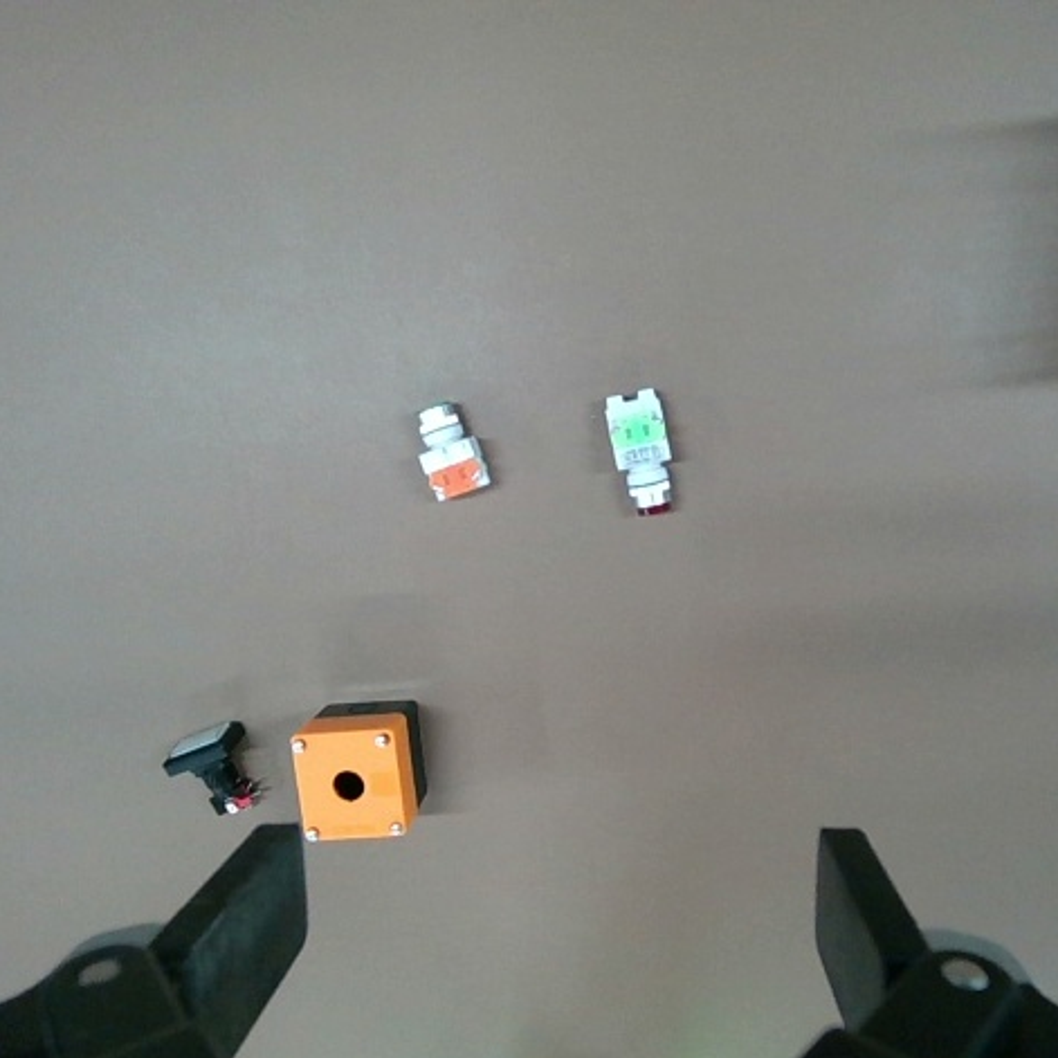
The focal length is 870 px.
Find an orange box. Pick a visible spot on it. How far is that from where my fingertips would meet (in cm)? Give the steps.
Where the fingertips would meet: pixel (561, 878), depth ≈ 16.4 cm
Orange box: pixel (362, 785), depth ≈ 60.4 cm
Ahead = object depth − fingertip depth = 60.4 − 16.4 = 44.0 cm
Right of the fingertips ≈ -16.6 cm
Down from the fingertips ≈ 10.2 cm
Straight-line distance = √(ahead² + right² + down²) = √(44.0² + (-16.6)² + 10.2²) = 48.1 cm
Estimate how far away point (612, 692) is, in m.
0.641
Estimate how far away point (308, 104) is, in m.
0.580
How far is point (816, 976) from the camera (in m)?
0.673
